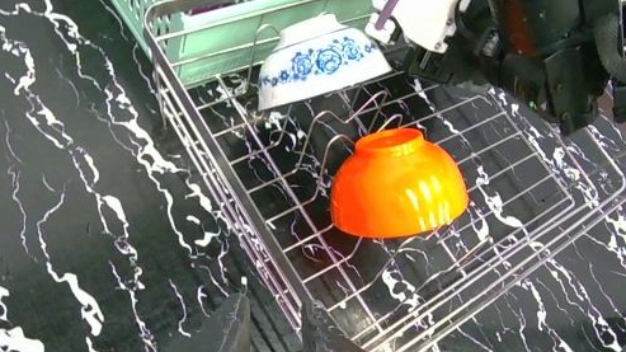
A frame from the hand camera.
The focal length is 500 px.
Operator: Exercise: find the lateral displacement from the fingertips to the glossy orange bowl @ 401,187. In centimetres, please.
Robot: right: 8.8 centimetres
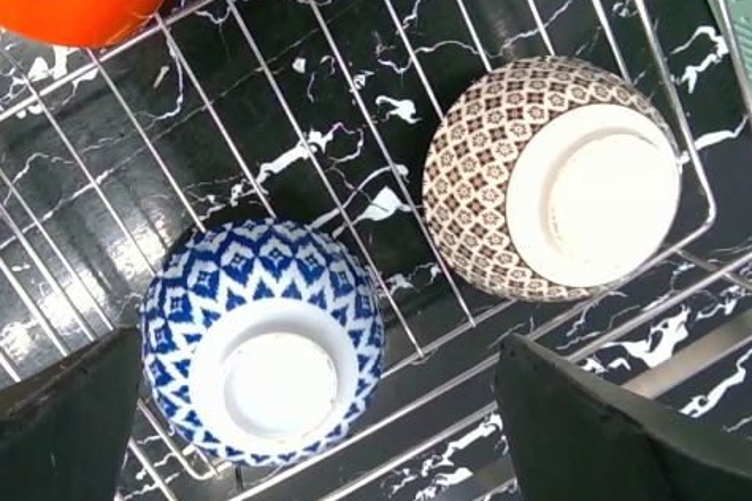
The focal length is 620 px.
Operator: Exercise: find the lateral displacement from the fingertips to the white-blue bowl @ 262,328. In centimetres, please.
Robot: left: 2.0 centimetres
